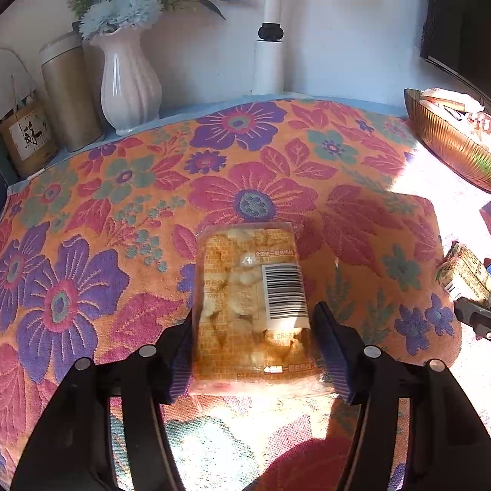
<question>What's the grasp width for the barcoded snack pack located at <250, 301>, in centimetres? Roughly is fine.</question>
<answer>5 centimetres.</answer>
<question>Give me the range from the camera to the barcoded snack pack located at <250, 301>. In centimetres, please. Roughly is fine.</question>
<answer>10 centimetres.</answer>
